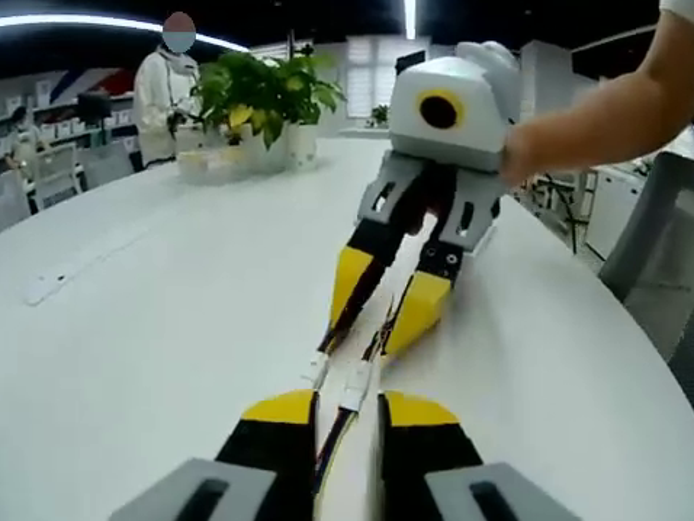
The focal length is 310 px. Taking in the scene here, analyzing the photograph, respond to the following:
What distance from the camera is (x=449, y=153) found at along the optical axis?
0.182m

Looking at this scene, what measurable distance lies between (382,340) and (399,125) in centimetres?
13.8

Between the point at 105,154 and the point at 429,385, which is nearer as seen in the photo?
the point at 429,385

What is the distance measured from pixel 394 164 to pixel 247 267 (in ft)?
0.541

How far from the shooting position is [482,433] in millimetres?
123

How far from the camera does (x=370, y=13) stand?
12.122ft

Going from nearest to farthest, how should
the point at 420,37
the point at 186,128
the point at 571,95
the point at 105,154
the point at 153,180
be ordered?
the point at 186,128 < the point at 153,180 < the point at 105,154 < the point at 571,95 < the point at 420,37

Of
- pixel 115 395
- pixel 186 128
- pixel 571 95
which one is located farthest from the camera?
pixel 571 95

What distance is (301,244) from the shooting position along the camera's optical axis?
32.7 cm

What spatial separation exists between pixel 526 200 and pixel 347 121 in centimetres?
335.1

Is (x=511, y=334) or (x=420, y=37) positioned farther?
(x=420, y=37)

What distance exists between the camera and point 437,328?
0.201m

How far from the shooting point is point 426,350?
182 mm

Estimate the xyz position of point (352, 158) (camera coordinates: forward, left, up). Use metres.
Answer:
(0.940, -0.015, 0.324)

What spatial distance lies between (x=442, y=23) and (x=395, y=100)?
5.445 metres

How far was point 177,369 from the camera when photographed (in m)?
0.158

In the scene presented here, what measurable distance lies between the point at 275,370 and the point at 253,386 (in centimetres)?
1.7

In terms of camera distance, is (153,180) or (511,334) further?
(153,180)

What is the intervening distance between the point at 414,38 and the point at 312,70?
211.28 inches

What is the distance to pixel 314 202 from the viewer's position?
47.5 cm

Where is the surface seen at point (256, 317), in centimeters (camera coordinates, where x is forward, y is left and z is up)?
(21.2, 6.5, -4.1)

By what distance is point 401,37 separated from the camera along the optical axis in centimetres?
442.4

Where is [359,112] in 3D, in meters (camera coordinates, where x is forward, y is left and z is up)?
(5.081, -0.214, 2.676)
